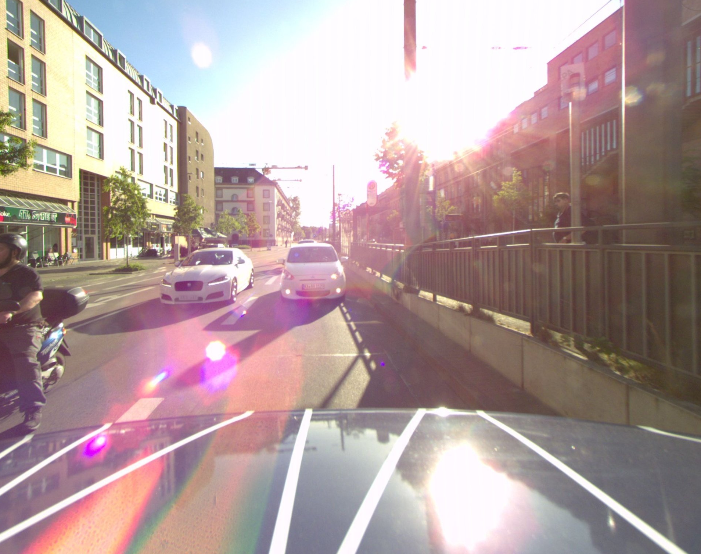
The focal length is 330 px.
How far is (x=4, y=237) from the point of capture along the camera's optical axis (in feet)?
56.9

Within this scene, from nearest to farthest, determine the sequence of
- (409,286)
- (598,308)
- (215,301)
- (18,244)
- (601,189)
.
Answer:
(598,308) → (409,286) → (215,301) → (18,244) → (601,189)

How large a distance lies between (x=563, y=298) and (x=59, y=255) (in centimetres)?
2936

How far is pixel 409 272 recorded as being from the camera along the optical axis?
707 cm

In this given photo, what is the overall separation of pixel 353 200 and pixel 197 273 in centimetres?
2362

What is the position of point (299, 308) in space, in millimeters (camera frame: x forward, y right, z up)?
(8352, -1323, -770)

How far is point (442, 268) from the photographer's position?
5277mm

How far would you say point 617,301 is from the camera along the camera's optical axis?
8.02ft

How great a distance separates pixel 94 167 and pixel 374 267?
85.3 ft

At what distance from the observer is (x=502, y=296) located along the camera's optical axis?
3.74 metres

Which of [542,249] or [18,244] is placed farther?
[18,244]

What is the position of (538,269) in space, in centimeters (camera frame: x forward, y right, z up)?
(313, 159, 8)

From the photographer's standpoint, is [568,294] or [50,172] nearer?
[568,294]

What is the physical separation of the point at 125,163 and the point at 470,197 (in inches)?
2007

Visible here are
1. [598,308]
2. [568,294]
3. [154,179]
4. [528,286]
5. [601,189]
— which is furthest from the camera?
[601,189]

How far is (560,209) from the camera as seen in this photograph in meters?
5.19

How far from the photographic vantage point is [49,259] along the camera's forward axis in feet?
68.1

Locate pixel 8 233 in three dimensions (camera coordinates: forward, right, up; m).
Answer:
(17.42, -20.51, 2.51)

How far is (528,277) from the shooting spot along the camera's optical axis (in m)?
3.34

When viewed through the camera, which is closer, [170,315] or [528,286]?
[528,286]

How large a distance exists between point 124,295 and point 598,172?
4304 centimetres

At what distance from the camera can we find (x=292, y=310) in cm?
816

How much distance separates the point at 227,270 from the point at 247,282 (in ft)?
5.49
